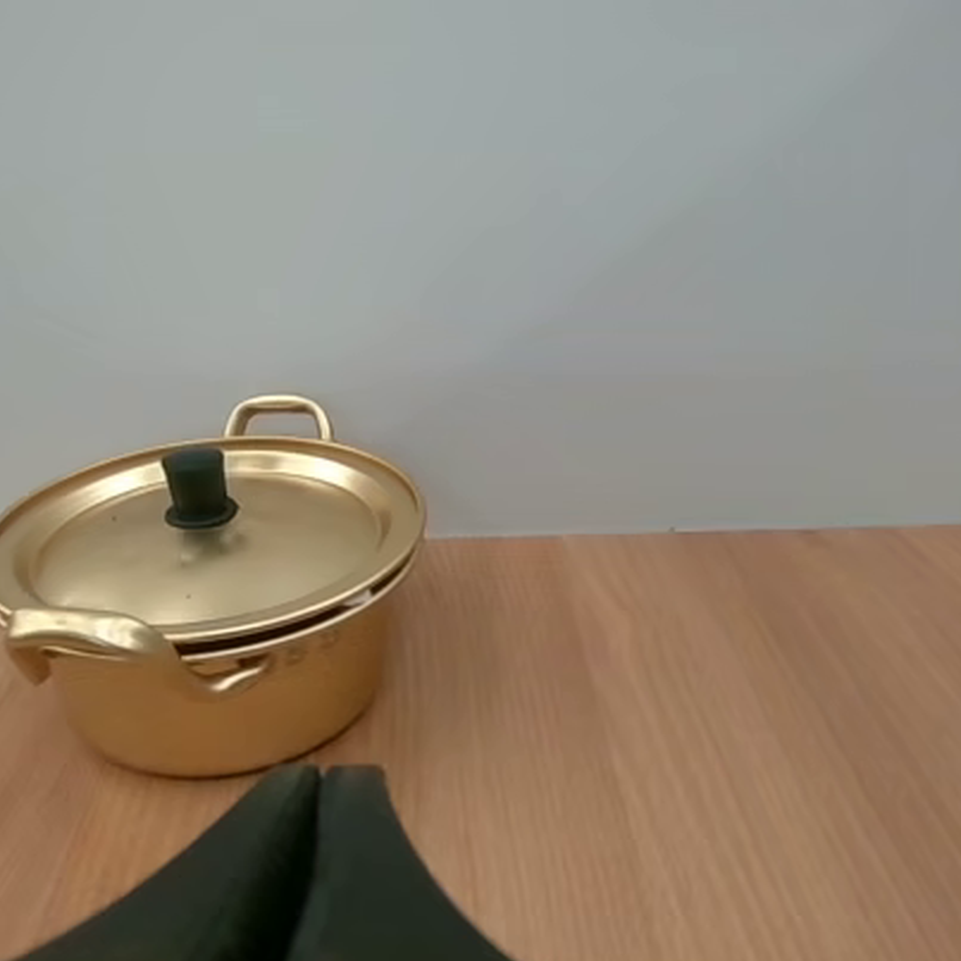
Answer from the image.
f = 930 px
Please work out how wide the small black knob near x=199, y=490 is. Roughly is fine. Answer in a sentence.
The width across the small black knob near x=199, y=490 works out to 2 centimeters.
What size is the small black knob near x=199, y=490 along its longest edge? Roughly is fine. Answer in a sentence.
A ruler laid along the small black knob near x=199, y=490 would read about 3 centimeters.
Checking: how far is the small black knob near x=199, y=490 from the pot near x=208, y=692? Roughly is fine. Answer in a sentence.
The direct distance between the small black knob near x=199, y=490 and the pot near x=208, y=692 works out to 8 centimeters.
